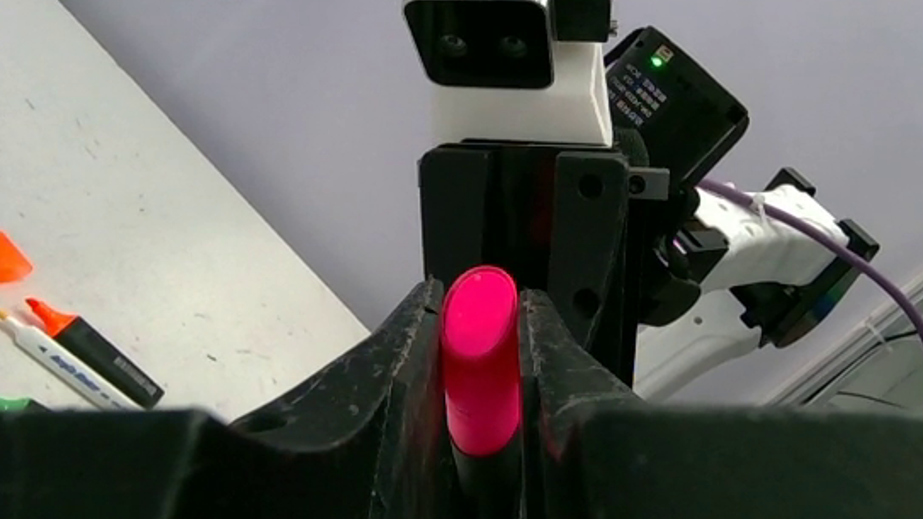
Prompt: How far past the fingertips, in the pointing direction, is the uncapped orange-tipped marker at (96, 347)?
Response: 11.9cm from the fingertips.

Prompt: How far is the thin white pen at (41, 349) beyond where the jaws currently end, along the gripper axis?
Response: Approximately 10.7cm.

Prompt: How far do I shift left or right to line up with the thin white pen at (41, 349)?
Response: Best guess: 27.1cm to the left.

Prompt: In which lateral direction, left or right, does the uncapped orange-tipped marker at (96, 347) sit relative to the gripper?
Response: From what I can see, left.

